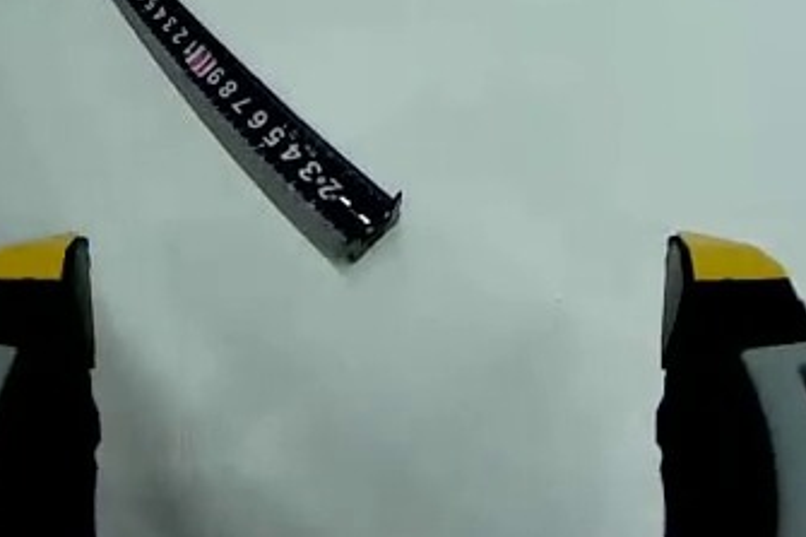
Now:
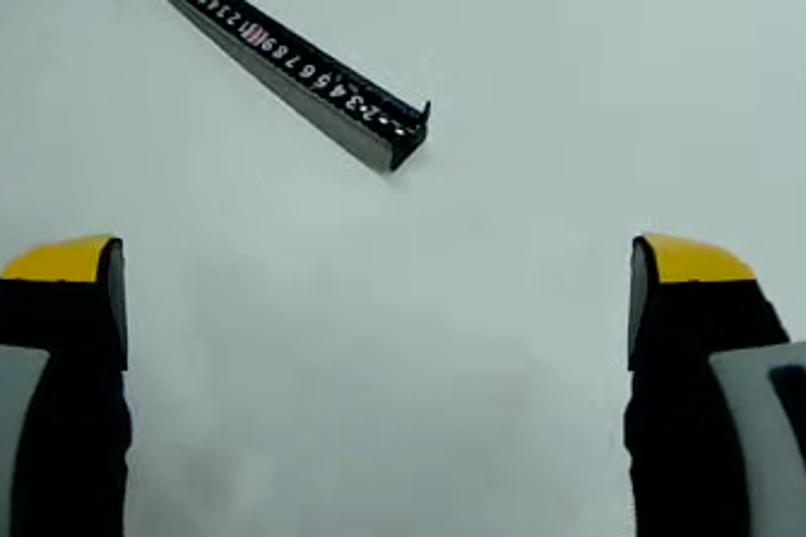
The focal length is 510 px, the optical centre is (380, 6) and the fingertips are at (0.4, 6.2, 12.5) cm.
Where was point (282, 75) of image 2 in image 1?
[226, 121]
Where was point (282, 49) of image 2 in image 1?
[230, 85]
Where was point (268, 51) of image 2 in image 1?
[213, 87]
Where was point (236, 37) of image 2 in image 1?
[180, 63]
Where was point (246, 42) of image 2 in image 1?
[190, 71]
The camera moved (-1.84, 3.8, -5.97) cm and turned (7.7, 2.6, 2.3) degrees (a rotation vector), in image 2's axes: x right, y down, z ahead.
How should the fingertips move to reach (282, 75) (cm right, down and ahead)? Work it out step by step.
Match in image 1: (226, 121)
Lens distortion: small
Without the rotation = (226, 121) rotated by (-7.7, -2.6, -2.3) degrees = (200, 205)
Parallax in y = 205 - 75 = 130 px
Pixels from centre = 205 - 6 = 199 px
Depth = (focal length · move down - pixels from centre · move ahead) / parallax = (510 · 3.8 - 199 · (-5.97)) / 130 = (1938 - (-1188.03)) / 130 = 3126.03 / 130 = 24.0 cm
Right of the camera ≈ -4.7 cm
Down from the camera ≈ 3.4 cm
Offset = (right, down, depth) - fingertips = (-4.7, 3.4, 24.0) - (0.4, 6.2, 12.5) = (-5.1, -2.8, 11.5) cm
Is that point where the fingertips would close? no
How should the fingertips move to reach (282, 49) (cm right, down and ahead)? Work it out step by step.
Match in image 1: (230, 85)
Lens distortion: small
Without the rotation = (230, 85) rotated by (-7.7, -2.6, -2.3) degrees = (204, 166)
Parallax in y = 166 - 49 = 117 px
Pixels from centre = 166 - 6 = 160 px
Depth = (focal length · move down - pixels from centre · move ahead) / parallax = (510 · 3.8 - 160 · (-5.97)) / 117 = (1938 - (-955.2)) / 117 = 2893.2 / 117 = 24.7 cm
Right of the camera = (x - centre x) · depth / focal length = (282 - 380) · 24.7 / 510 = -4.7 cm
Down from the camera = (y - centre y) · depth / focal length = (49 - 6) · 24.7 / 510 = 2.1 cm
Offset = (right, down, depth) - fingertips = (-4.7, 2.1, 24.7) - (0.4, 6.2, 12.5) = (-5.1, -4.1, 12.2) cm
Is that point where the fingertips would close? no
